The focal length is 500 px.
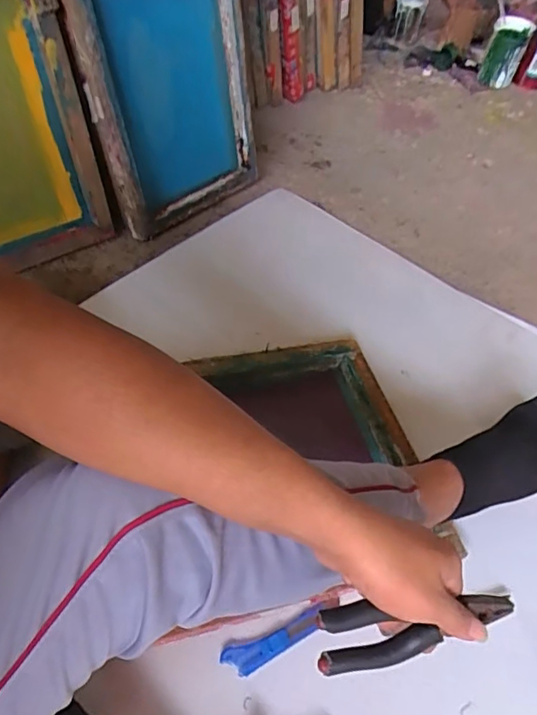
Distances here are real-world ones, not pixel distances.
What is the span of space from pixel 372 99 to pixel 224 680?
4.628 ft

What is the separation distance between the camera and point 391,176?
118.7cm

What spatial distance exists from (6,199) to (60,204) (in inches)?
3.70

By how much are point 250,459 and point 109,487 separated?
0.093 meters

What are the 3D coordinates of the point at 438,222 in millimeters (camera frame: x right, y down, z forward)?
(363, -290, 1106)

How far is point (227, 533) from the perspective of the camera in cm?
34.4

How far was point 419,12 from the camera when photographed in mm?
1479

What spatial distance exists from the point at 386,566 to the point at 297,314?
22.70 inches

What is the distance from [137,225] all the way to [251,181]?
30.4 cm

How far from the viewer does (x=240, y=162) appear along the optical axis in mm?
1094

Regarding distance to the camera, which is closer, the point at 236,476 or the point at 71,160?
the point at 236,476

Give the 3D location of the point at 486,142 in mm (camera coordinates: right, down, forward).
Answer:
(567, -563, 1354)

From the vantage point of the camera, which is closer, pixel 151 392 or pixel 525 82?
pixel 151 392

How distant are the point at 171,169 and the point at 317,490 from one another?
842mm

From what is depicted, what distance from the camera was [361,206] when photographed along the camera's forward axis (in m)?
1.149

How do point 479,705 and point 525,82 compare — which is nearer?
point 479,705

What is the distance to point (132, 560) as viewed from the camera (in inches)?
12.20

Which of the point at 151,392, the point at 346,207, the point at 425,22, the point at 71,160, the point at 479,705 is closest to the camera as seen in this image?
the point at 151,392

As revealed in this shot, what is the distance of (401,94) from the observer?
1.473 metres

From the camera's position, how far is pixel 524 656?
0.591 meters

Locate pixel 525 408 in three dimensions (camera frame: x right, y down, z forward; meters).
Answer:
(0.320, 0.064, 0.646)

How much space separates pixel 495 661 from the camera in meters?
0.584

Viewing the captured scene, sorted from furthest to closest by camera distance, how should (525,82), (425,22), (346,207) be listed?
(425,22)
(525,82)
(346,207)
